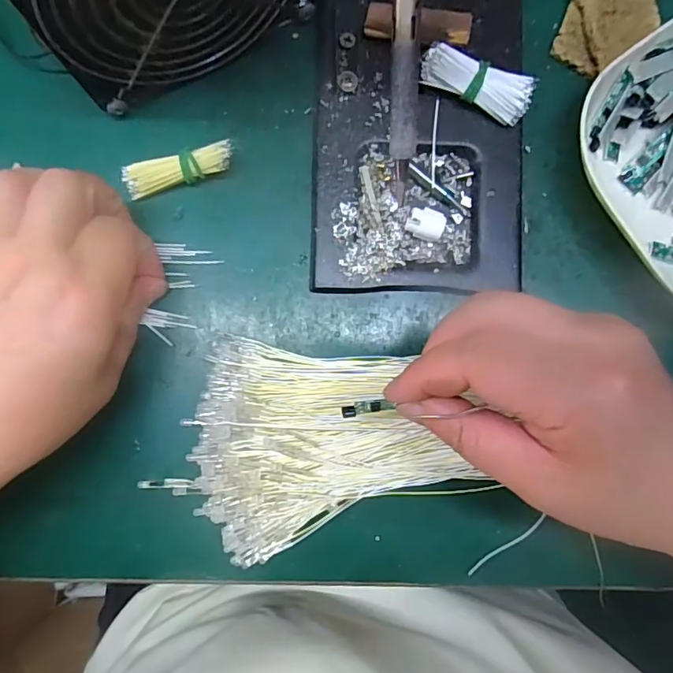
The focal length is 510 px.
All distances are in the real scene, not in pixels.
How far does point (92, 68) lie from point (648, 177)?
0.258 metres

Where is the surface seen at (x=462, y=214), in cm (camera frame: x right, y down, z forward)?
(6.1, -5.9, 24.7)

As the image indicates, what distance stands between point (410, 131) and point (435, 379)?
0.079 m

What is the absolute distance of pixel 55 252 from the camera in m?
0.189

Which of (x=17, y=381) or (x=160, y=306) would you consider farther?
(x=160, y=306)

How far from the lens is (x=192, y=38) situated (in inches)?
8.85

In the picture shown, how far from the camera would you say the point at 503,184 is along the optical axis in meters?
0.245

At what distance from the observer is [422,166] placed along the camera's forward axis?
0.814 ft

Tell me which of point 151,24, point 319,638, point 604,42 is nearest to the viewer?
point 151,24

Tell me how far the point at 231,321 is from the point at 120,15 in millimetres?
131

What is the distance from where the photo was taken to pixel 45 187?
0.651 ft

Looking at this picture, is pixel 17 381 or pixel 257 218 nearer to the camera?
pixel 17 381

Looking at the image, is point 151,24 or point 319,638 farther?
point 319,638

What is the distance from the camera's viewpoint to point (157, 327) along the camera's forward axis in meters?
0.243

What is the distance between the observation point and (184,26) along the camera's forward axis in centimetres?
21.6

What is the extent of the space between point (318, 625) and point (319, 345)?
132 mm

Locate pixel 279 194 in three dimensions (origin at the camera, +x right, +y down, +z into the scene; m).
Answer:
(-0.028, -0.071, 0.253)

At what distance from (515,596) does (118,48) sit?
0.331 meters

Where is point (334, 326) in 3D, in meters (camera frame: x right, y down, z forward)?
(-0.001, -0.005, 0.250)

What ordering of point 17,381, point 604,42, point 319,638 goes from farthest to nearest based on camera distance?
point 604,42, point 319,638, point 17,381

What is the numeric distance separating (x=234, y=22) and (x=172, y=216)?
0.300ft

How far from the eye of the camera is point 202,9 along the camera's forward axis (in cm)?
21.2

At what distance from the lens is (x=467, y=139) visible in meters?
0.246
